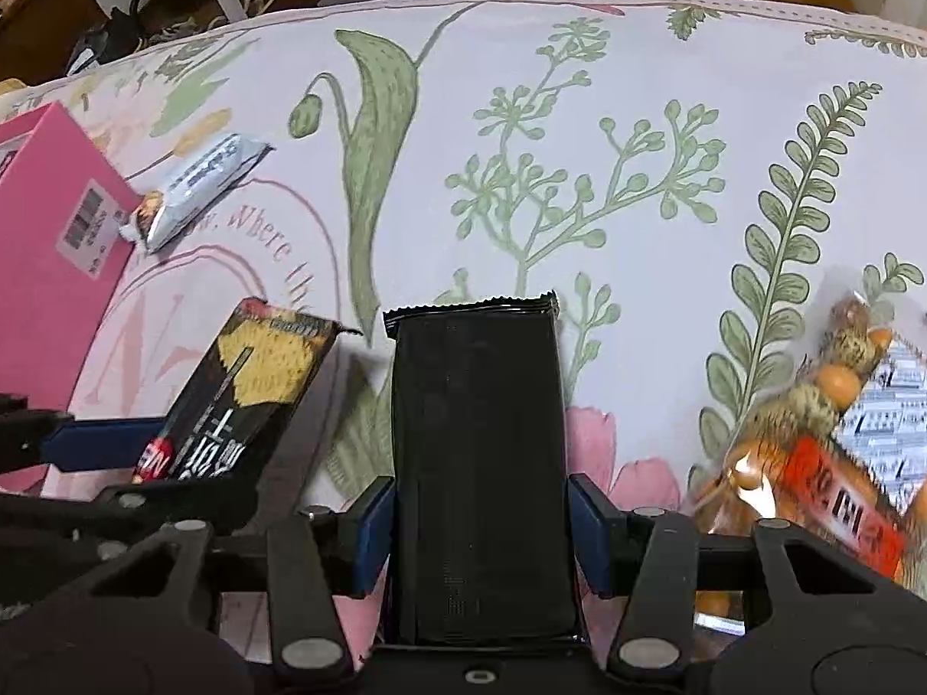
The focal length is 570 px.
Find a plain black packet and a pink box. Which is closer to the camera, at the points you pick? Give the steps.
Plain black packet: at (482, 481), depth ≈ 13.9 cm
Pink box: at (20, 258), depth ≈ 22.6 cm
Depths: 13.9 < 22.6
Closer to the camera: plain black packet
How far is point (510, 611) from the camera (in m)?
0.118
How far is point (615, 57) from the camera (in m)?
0.281
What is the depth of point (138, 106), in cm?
40.1
